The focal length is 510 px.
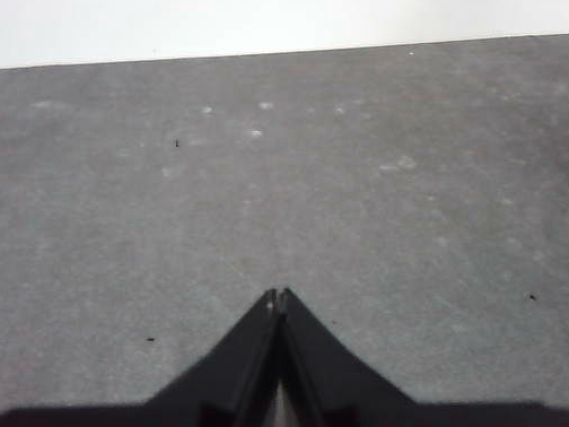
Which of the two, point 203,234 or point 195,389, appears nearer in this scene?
point 195,389

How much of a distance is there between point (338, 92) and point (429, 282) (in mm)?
330

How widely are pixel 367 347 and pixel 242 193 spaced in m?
0.176

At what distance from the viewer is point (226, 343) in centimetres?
10.0

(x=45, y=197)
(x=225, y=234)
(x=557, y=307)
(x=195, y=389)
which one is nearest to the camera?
(x=195, y=389)

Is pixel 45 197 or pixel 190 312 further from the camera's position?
pixel 45 197

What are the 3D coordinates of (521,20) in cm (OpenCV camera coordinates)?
(34.3, -27.9, 74.5)

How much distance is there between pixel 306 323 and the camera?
4.31 inches

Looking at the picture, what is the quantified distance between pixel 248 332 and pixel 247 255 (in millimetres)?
235

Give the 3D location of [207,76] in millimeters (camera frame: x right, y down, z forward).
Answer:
(-97, -173, 642)

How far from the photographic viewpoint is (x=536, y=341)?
0.904 ft

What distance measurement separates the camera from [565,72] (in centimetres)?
62.1

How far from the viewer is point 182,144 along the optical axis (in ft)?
1.586

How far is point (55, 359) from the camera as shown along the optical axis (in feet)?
0.885

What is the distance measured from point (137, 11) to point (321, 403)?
0.686 metres

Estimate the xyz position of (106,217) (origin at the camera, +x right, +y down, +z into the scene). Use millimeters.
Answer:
(-132, 3, 380)

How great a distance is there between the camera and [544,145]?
0.466 metres

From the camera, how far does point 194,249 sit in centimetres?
34.7

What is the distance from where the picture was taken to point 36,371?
0.866 feet

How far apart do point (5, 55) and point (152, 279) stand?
52.2 cm

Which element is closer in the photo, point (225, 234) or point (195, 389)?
point (195, 389)

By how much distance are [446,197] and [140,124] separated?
308mm

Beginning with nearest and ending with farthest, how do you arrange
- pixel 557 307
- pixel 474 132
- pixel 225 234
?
pixel 557 307, pixel 225 234, pixel 474 132
